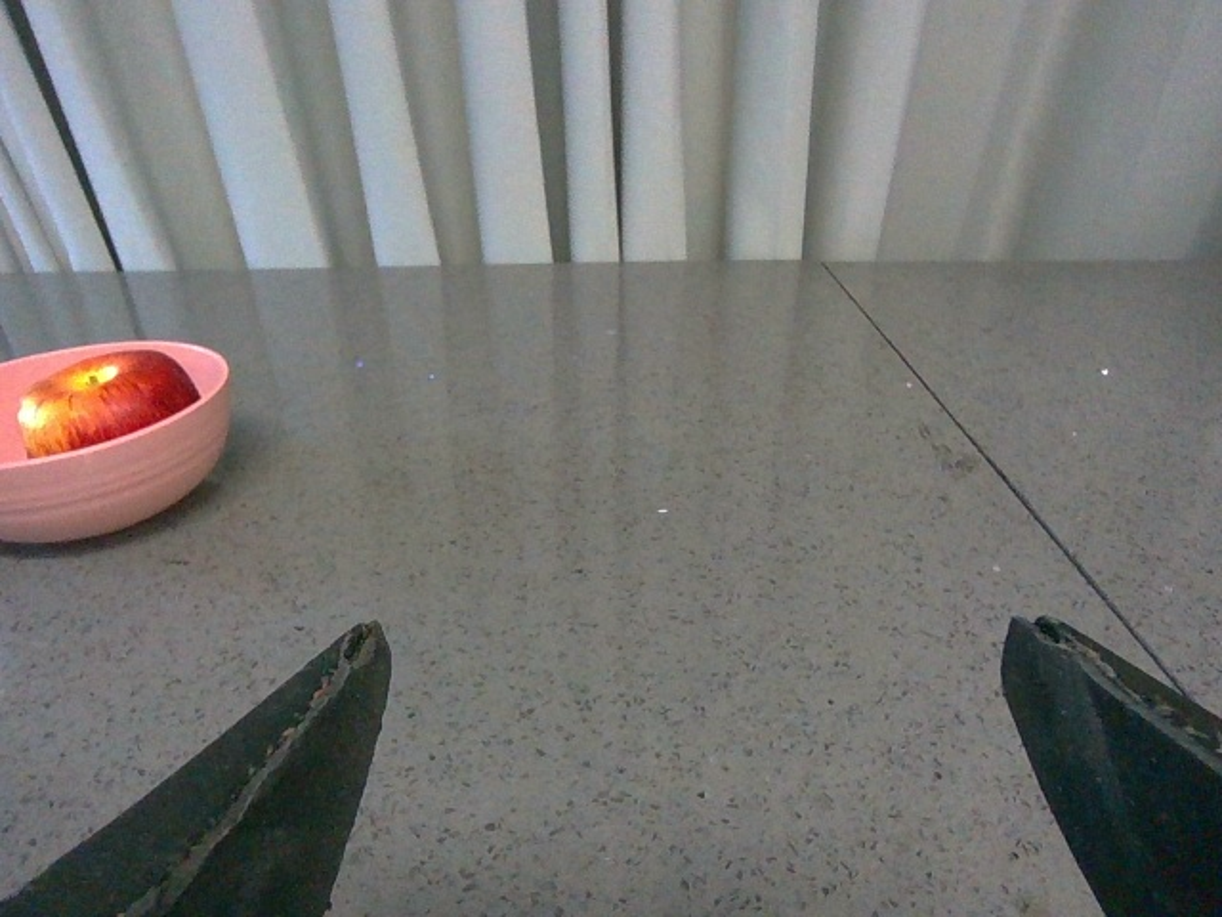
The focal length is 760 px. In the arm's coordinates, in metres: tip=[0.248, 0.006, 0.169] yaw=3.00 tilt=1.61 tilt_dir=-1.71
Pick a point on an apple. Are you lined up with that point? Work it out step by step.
Apple: pixel (105, 400)
Going straight down, the gripper lands: below the picture
Gap right in the picture ≈ -0.231 m
Gap up in the picture ≈ 0.227 m
Picture right, in the arm's axes = (cos(yaw), sin(yaw)) = (cos(3.00), sin(3.00)) = (-0.990, 0.141)
Picture up, in the arm's axes = (-sin(yaw), cos(yaw)) = (-0.141, -0.990)
Move = gap right · picture right + gap up · picture up = -0.231 · (-0.990, 0.141) + 0.227 · (-0.141, -0.990) = (0.197, -0.257) m
New position = tip + move = (0.248, 0.006) + (0.197, -0.257) = (0.445, -0.251) m
Length of the move = √(0.197² + (-0.257)²) = 0.324 m
Lined up (within 0.02 m)? 0.324 ≥ 0.02, so no
